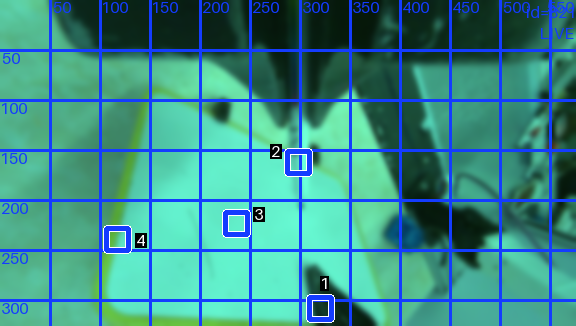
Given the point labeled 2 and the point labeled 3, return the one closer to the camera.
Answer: the point labeled 2
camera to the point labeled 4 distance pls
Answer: about 20.7 cm
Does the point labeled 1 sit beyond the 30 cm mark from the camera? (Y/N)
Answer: N
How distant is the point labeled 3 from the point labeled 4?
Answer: about 10.6 cm
